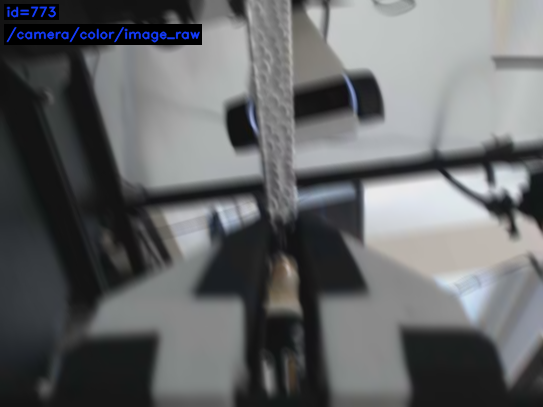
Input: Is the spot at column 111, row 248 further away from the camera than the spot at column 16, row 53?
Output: yes
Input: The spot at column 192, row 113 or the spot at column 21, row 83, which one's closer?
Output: the spot at column 21, row 83
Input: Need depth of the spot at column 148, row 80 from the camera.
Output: 857 millimeters
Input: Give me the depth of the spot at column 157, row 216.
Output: 858 millimeters
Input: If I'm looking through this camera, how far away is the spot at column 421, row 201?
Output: 2804 millimeters
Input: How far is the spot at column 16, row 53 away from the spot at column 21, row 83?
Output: 27 millimeters
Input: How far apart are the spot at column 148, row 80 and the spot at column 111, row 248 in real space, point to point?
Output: 272 millimeters
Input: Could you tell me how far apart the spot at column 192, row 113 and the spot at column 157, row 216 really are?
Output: 174 millimeters
